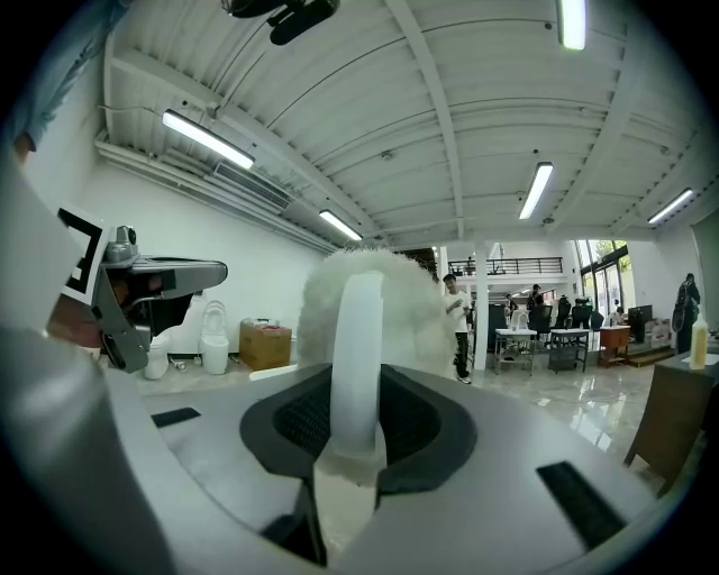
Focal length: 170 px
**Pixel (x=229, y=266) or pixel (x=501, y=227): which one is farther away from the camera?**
pixel (x=501, y=227)

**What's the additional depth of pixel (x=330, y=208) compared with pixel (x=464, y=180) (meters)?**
approximately 1.11 meters

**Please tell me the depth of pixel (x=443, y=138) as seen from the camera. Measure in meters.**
approximately 1.46 meters

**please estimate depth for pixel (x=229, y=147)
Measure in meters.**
approximately 1.29 meters

